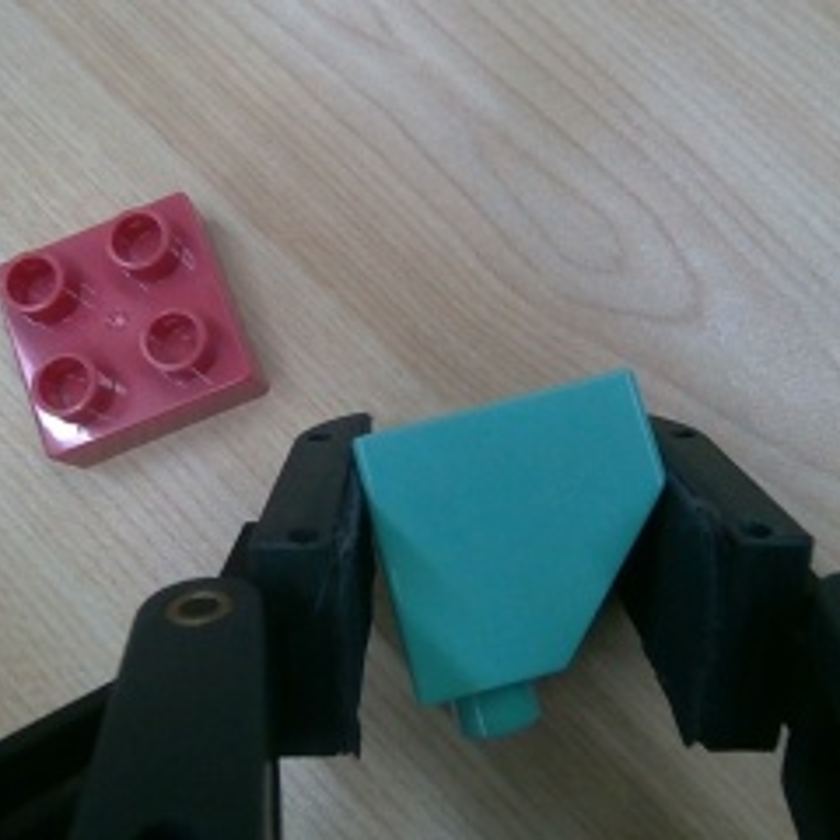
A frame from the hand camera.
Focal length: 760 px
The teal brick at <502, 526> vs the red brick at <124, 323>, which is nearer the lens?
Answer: Going with the teal brick.
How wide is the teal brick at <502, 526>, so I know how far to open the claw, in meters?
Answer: Something like 0.026 m.
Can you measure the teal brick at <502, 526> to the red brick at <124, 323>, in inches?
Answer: approx 2.6 in
